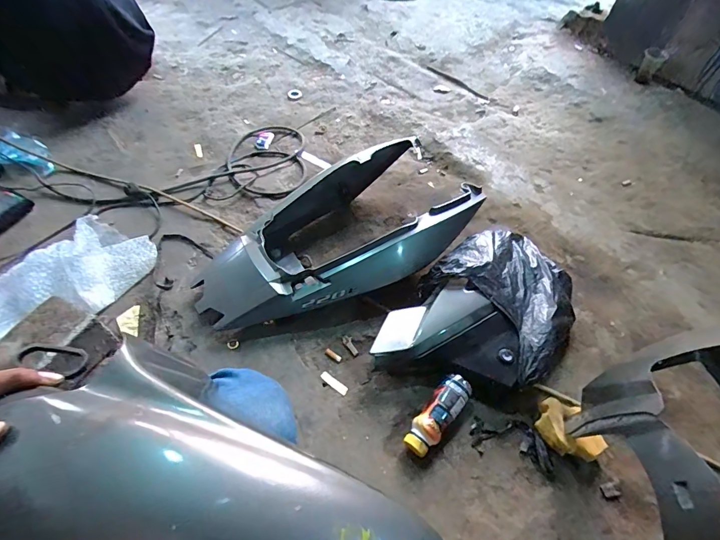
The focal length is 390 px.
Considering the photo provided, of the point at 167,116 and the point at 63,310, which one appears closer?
the point at 63,310

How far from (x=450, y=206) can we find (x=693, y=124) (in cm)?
99.2

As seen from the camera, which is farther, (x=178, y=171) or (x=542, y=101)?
(x=542, y=101)

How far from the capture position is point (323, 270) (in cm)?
75.0

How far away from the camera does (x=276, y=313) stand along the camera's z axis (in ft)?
2.429

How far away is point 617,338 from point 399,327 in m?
0.471

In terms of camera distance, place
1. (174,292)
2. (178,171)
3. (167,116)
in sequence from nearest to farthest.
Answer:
1. (174,292)
2. (178,171)
3. (167,116)

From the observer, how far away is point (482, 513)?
0.597 m

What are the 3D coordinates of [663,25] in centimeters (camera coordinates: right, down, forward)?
(97.3, -78.5, 124.0)

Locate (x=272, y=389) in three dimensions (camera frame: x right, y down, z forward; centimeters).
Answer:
(-8.6, 11.7, 37.9)

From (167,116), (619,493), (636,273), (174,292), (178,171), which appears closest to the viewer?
(619,493)

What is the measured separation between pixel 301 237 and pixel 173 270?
0.289 metres

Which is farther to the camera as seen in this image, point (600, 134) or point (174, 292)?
point (600, 134)

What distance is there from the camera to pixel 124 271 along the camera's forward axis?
0.818m

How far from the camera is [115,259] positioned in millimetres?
829

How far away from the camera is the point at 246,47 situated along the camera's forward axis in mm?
1537

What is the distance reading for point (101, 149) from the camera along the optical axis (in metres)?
1.069

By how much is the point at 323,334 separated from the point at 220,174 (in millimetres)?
538

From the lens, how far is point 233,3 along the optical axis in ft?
5.331

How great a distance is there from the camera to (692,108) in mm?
1256

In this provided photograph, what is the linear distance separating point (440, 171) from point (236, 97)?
712 mm

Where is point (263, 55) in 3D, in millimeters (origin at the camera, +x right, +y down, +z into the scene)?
(-354, -784, 1410)

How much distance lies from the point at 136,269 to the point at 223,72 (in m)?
0.890
